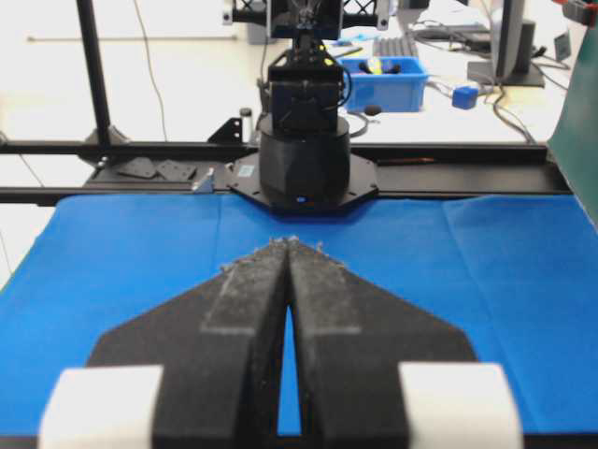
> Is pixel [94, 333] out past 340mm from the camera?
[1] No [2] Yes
[2]
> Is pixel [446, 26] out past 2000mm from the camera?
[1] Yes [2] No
[1]
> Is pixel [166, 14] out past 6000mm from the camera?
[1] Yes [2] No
[2]
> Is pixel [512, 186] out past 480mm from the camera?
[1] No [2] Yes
[2]
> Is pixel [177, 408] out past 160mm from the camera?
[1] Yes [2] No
[2]
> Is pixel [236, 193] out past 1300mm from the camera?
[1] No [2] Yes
[1]
